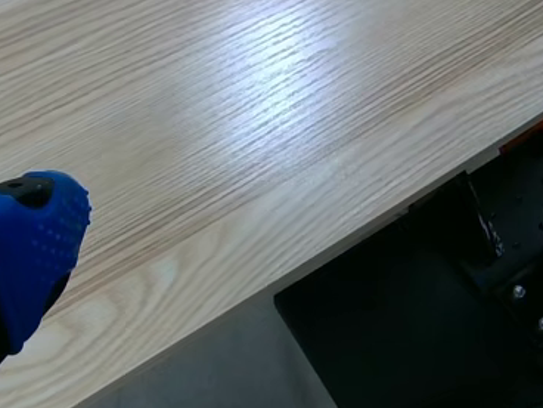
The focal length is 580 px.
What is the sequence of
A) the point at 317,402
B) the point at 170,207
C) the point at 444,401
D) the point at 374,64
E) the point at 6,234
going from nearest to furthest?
the point at 6,234, the point at 170,207, the point at 374,64, the point at 444,401, the point at 317,402

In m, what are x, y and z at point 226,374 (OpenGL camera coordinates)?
(-0.071, -0.268, -0.931)

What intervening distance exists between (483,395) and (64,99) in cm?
37.0

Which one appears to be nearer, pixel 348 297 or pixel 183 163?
pixel 183 163

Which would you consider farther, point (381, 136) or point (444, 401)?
point (444, 401)

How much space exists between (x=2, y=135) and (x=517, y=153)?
1.393 ft

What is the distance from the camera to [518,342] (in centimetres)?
45.8

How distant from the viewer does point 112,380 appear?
238 mm

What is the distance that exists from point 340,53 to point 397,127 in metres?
0.050

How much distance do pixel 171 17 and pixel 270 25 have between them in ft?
0.174

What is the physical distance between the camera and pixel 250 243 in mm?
259

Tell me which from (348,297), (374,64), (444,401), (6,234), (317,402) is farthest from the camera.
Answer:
(317,402)

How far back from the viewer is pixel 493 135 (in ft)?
0.911

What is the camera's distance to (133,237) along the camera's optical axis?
0.854 feet

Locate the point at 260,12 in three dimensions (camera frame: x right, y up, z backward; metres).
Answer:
(-0.006, 0.102, -0.304)

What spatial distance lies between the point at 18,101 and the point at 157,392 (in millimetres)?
725

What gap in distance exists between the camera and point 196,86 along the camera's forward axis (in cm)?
28.8

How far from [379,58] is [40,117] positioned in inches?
6.79

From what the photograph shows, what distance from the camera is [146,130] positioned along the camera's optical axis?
0.280 meters

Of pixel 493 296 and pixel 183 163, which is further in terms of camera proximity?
pixel 493 296

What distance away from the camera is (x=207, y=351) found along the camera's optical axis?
0.944m

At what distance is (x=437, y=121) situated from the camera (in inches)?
11.03

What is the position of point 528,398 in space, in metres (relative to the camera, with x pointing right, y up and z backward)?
(0.195, -0.147, -0.445)
